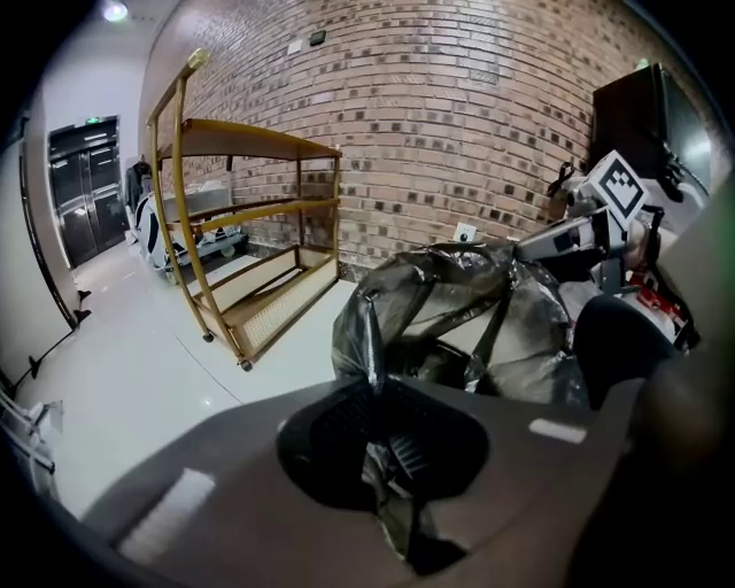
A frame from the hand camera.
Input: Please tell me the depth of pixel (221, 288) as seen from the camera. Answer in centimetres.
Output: 57.7 centimetres
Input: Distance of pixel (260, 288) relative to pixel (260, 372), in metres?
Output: 0.458 metres
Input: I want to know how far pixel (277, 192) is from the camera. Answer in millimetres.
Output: 907 millimetres
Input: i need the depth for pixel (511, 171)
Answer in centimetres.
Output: 52.0 centimetres
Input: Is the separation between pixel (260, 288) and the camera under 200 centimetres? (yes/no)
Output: Yes
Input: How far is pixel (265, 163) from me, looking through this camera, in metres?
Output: 0.833 metres
